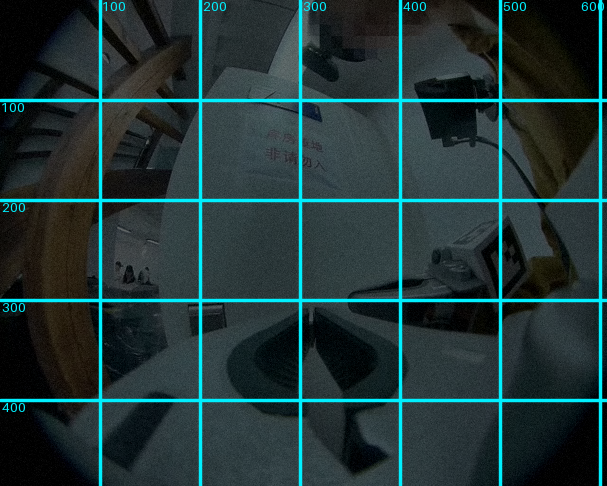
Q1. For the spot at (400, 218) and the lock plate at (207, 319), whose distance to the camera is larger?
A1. the spot at (400, 218)

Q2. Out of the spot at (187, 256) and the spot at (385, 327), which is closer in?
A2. the spot at (385, 327)

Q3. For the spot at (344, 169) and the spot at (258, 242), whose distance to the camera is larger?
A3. the spot at (344, 169)

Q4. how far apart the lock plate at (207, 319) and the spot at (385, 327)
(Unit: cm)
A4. approximately 29.2 cm

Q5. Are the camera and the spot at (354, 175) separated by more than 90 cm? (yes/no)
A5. no

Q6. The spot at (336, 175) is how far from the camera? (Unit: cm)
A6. approximately 46.5 cm

